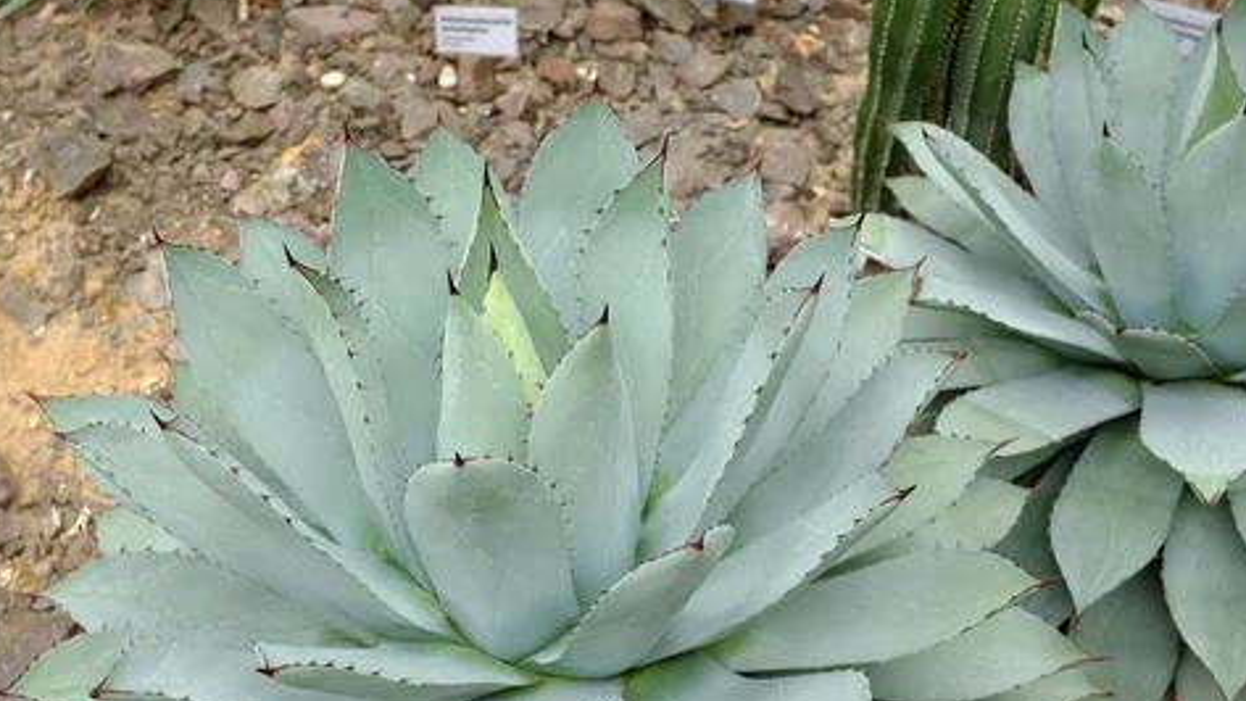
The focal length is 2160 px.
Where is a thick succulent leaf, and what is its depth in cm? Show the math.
Location: (636, 301)
Edges: (630, 183), (646, 491)
Span in the image = sqrt((646 - 630)^2 + (491 - 183)^2) = 308 px
Physical span: about 14.5 cm
Distance from the camera = focal length * physical span / span in the image = 2160 * 14.5 / 308 = 101.7 cm
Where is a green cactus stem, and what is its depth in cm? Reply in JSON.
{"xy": [1002, 43], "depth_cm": 143.0}
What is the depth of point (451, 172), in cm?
108.1
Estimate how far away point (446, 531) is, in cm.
92.1
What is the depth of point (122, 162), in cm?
170.7
